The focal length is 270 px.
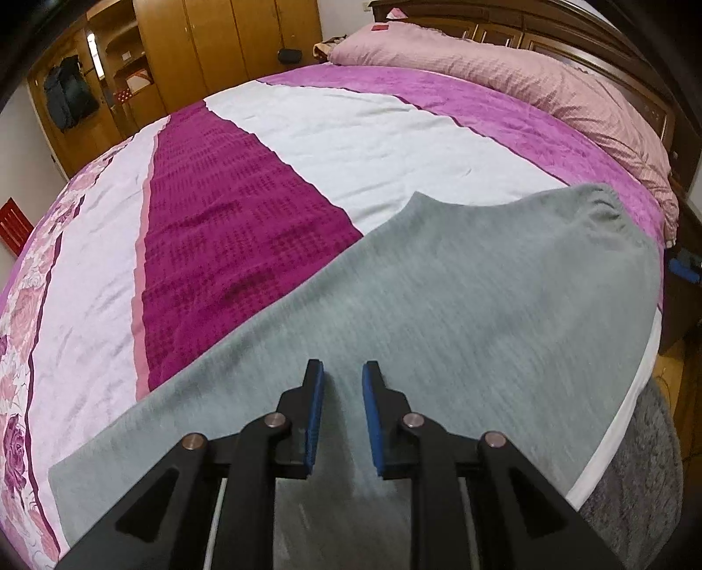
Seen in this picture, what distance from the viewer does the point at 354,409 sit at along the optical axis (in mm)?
119

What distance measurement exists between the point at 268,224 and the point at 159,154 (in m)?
0.46

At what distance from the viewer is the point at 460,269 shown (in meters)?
0.16

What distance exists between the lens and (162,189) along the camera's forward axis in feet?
0.96

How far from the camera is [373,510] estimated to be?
9.0 cm

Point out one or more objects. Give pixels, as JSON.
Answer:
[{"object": "pink quilt", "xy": [526, 83]}]

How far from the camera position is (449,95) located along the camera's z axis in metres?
0.44

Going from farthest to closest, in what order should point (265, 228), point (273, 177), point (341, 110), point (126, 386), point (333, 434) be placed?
point (341, 110), point (273, 177), point (265, 228), point (126, 386), point (333, 434)

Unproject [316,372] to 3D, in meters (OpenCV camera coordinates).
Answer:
(-0.010, 0.031, 0.110)

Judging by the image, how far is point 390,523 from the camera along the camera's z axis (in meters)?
0.09

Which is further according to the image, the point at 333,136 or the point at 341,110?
the point at 341,110

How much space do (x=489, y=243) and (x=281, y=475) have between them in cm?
18.8

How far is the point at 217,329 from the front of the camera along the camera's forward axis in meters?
0.15

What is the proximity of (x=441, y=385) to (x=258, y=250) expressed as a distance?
6.00 inches

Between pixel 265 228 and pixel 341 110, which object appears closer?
pixel 265 228

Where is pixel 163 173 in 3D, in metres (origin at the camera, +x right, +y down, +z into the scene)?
(-0.284, -0.204, 0.330)

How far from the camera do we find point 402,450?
0.07m

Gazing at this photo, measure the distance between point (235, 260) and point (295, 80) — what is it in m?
0.96
